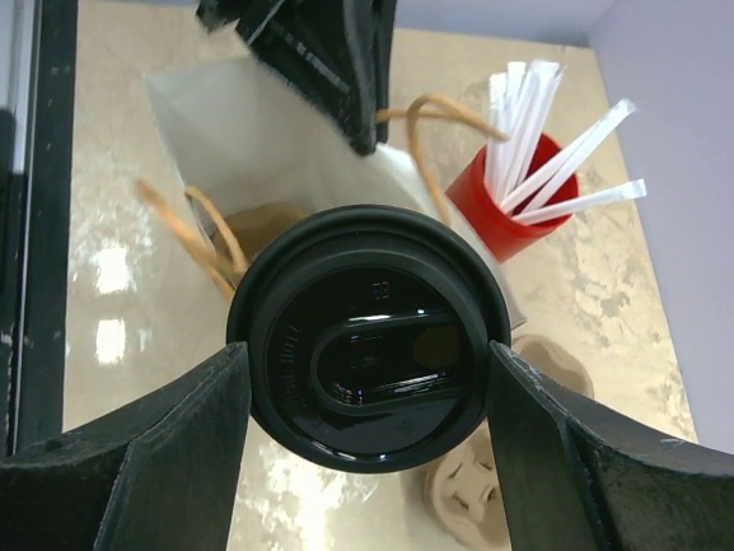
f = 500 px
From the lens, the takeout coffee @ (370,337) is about 14.4 centimetres away.
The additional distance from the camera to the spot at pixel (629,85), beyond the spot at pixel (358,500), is 21.6 centimetres.
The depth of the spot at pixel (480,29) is 74.9 centimetres.
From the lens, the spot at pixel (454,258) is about 14.8 centimetres away.
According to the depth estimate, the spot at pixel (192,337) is 49.9 centimetres from the camera.
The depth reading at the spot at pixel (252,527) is 46.0 centimetres.
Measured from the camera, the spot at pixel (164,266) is 51.5 centimetres away.
